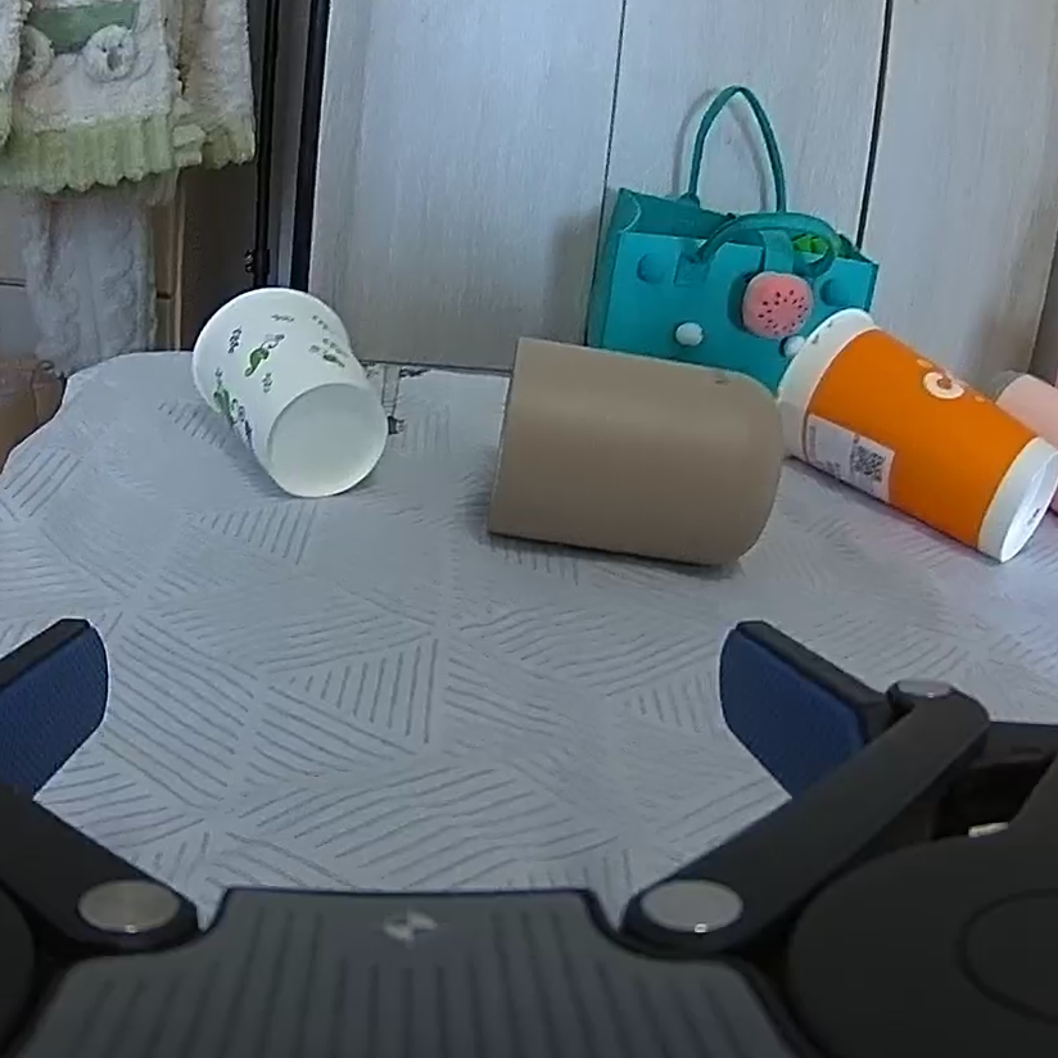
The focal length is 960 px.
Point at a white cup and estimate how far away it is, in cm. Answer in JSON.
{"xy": [274, 362], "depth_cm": 38.2}
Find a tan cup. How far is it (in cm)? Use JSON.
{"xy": [631, 455], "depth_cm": 33.2}
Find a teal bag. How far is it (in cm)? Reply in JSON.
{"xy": [695, 286], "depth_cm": 93.6}
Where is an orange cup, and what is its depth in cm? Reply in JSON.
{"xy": [873, 415], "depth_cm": 41.4}
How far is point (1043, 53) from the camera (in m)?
1.05
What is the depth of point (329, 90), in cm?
105.4
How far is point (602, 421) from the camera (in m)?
0.33
